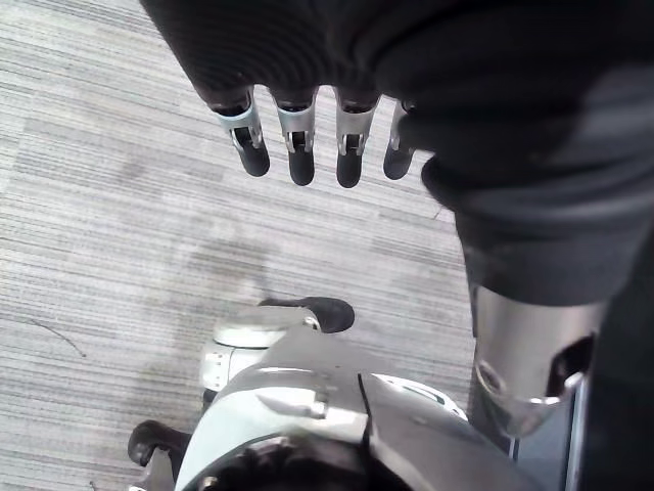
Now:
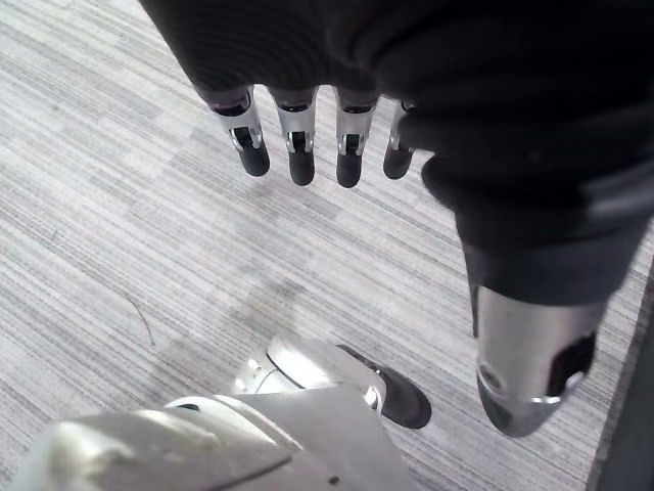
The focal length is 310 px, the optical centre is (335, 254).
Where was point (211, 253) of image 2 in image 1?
[104, 252]
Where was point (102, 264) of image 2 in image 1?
out of view
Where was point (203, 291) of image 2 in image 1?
[113, 291]
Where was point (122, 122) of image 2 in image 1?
out of view
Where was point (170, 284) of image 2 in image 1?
[75, 296]
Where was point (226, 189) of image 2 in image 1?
[92, 181]
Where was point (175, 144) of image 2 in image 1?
[11, 145]
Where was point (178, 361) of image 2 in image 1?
[116, 362]
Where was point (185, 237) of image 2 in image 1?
[69, 245]
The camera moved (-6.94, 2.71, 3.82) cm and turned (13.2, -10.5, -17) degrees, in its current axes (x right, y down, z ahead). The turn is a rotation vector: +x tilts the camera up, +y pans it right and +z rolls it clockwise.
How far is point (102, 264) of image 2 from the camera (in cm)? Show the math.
Same point in image 1: out of view, so can't triangulate
Depth ~ 53.0 cm
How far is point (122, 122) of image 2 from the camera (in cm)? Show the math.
Same point in image 1: out of view, so can't triangulate
Depth ~ 61.2 cm
